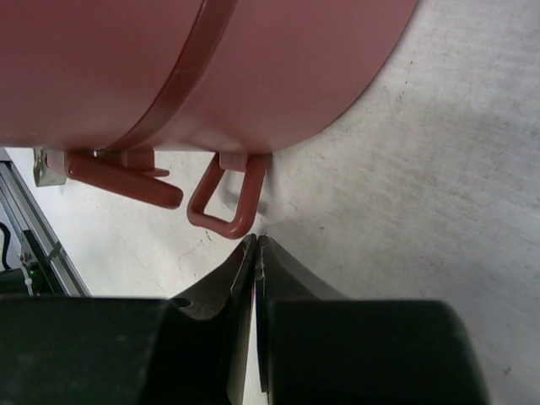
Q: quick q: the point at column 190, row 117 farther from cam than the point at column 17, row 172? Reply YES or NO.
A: NO
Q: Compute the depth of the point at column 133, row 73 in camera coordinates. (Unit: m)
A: 0.063 m
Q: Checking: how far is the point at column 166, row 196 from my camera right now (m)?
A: 0.106 m
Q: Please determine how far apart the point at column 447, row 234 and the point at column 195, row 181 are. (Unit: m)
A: 0.130 m
